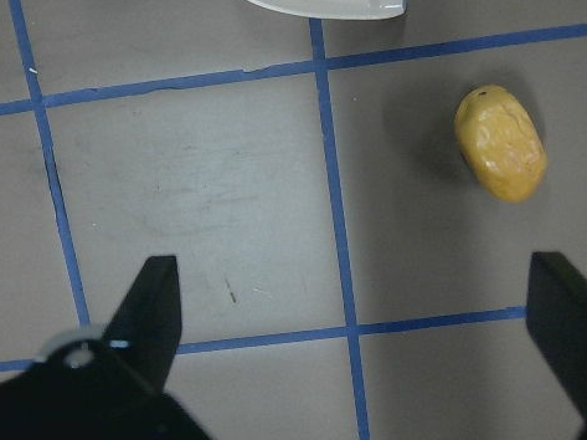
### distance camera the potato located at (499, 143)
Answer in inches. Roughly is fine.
About 17 inches.

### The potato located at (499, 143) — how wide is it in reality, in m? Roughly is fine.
Around 0.06 metres across.

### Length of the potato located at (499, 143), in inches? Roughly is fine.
Somewhere around 4 inches.

